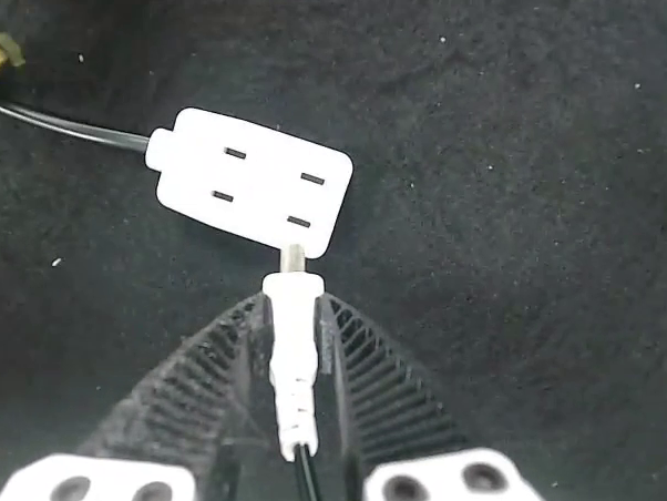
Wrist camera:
[INFO] pixel (x=7, y=244) depth estimate (centimeters): 15.2
[INFO] pixel (x=606, y=207) depth estimate (centimeters): 15.4
[INFO] line length pixel (x=216, y=192) to pixel (x=348, y=375) (centimeters): 6.4
[INFO] 3D distance between pixel (x=7, y=244) and pixel (x=400, y=285) (centimeters): 12.1
[INFO] pixel (x=502, y=308) depth (from camera) (centimeters): 15.8
